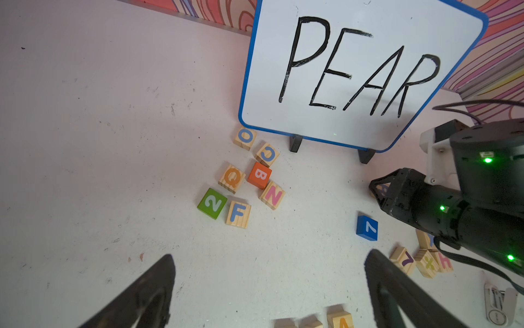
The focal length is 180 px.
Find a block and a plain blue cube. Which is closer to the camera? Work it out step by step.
Block: pixel (211, 204), depth ≈ 24.9 cm
Plain blue cube: pixel (366, 224), depth ≈ 30.4 cm
Compare the depths: 24.9 < 30.4
Closer to the camera: block
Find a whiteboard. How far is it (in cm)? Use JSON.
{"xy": [321, 46], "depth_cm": 23.9}
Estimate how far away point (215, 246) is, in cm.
24.5
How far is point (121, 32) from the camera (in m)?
0.323
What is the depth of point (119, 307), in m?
0.064
